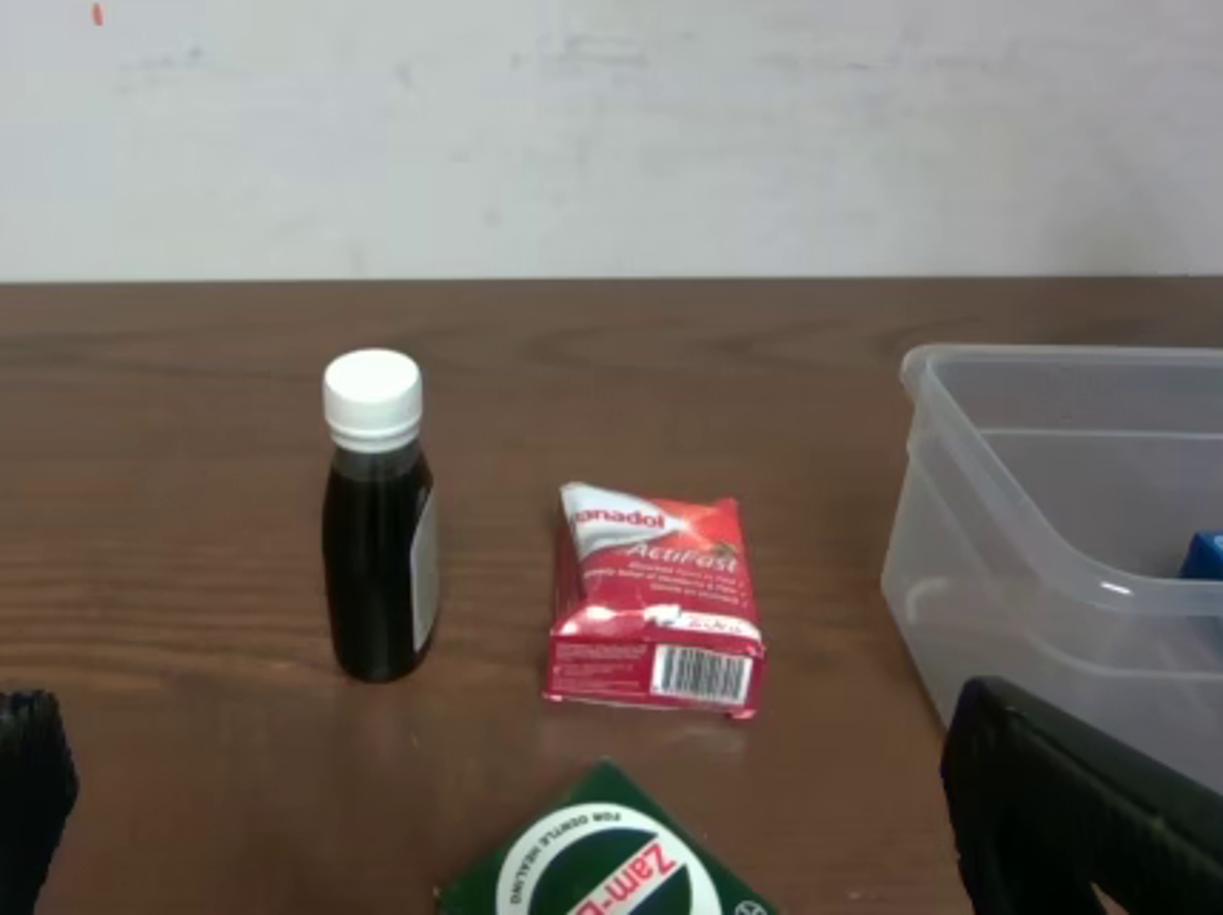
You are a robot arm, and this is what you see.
the bottle seen at (380, 486) measured width - 35mm
